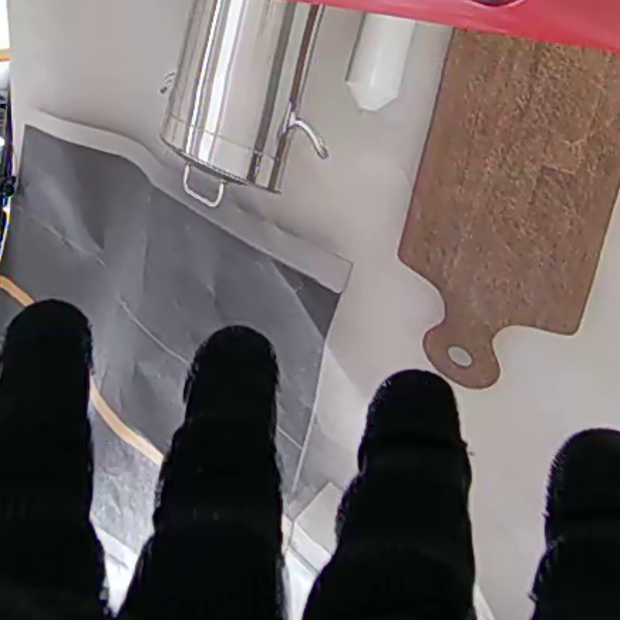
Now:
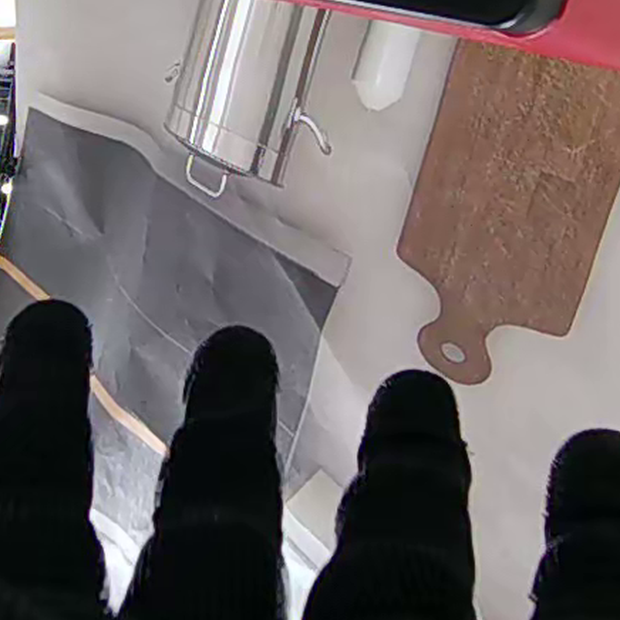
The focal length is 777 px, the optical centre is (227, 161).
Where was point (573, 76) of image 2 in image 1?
[570, 66]
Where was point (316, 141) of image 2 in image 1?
[312, 145]
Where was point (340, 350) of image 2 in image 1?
[344, 358]
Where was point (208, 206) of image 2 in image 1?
[206, 217]
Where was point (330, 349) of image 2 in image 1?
[334, 357]
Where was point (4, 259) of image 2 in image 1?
[6, 279]
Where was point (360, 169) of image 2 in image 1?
[357, 172]
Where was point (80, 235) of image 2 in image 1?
[80, 252]
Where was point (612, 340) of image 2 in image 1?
out of view
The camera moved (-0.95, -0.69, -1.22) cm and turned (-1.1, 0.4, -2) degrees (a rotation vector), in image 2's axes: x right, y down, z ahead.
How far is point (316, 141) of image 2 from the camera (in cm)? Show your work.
Same point in image 1: (312, 145)
Lens distortion: small
With the camera's turn undone = (312, 145) rotated by (1.1, -0.4, 2) degrees = (307, 133)
Parallax in x = 307 - 316 = -9 px, too small to triangulate
Depth ≈ 67.8 cm
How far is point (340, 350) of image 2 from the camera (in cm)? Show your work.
Same point in image 1: (344, 358)
Lens distortion: small
With the camera's turn undone = (344, 358) rotated by (1.1, -0.4, 2) degrees = (331, 346)
Parallax in x = 331 - 340 = -9 px, too small to triangulate
Depth ≈ 65.9 cm
